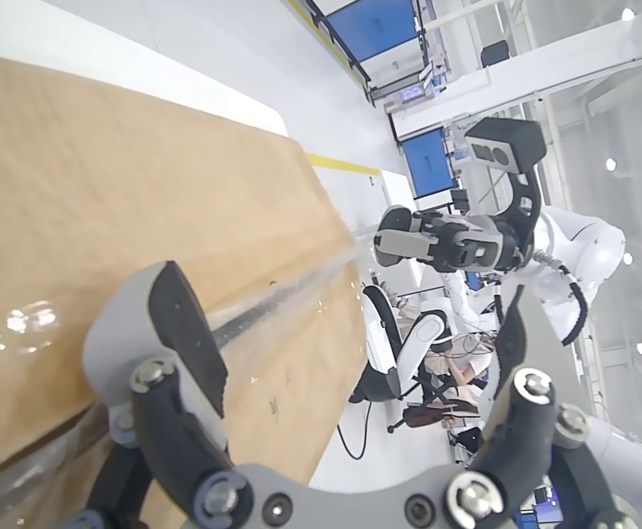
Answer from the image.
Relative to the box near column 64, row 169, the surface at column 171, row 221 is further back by 31 mm.
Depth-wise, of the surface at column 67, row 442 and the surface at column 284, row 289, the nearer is the surface at column 67, row 442.
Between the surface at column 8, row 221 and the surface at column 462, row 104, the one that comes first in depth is the surface at column 8, row 221.
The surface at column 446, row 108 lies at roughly 5376 mm from the camera.
